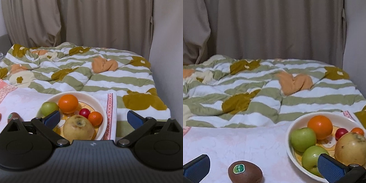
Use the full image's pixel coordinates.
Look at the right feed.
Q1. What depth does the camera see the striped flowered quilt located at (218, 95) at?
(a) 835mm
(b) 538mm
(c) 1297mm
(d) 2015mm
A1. (a) 835mm

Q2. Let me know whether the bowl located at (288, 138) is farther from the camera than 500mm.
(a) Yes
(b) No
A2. (b) No

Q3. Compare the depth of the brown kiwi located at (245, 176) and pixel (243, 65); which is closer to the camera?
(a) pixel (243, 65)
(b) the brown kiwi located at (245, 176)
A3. (b) the brown kiwi located at (245, 176)

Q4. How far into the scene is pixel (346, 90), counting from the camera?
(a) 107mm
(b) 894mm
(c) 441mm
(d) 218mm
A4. (b) 894mm

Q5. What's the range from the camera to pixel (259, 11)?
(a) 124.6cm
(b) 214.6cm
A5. (a) 124.6cm

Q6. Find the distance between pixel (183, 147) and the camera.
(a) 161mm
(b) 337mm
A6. (b) 337mm

